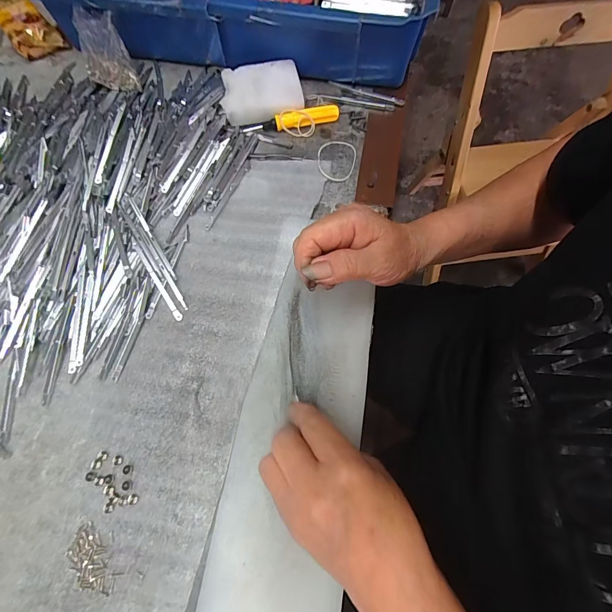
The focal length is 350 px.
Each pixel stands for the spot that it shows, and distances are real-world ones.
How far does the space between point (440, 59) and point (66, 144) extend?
1319 millimetres

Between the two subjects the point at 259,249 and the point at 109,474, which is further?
the point at 259,249

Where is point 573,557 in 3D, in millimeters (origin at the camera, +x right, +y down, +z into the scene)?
(143, 135, 185)

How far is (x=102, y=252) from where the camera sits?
30.3 cm

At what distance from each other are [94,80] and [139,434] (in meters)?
0.376

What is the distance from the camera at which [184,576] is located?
0.775 ft

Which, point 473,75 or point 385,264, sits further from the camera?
point 473,75

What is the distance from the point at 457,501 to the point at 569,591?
0.083m

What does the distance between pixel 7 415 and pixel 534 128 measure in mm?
1436

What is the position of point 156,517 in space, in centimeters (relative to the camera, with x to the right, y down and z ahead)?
(-10.8, 15.2, 24.9)

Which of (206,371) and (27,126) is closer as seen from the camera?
(206,371)

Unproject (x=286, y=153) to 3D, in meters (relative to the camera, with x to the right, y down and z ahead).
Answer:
(-0.020, -0.160, 0.363)

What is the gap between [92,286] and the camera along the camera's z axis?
0.295 m

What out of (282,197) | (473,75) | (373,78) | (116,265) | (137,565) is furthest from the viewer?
(473,75)

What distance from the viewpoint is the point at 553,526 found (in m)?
0.197

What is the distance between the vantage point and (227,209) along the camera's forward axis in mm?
338

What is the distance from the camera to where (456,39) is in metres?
1.209

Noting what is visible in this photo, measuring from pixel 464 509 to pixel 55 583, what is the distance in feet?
0.959

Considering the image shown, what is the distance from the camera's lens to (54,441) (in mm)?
268

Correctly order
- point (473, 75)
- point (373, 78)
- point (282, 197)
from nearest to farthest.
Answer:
point (282, 197)
point (373, 78)
point (473, 75)

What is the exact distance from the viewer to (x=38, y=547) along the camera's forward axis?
242mm

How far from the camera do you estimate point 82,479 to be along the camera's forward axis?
25.7 centimetres

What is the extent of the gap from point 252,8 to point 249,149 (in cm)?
12.2
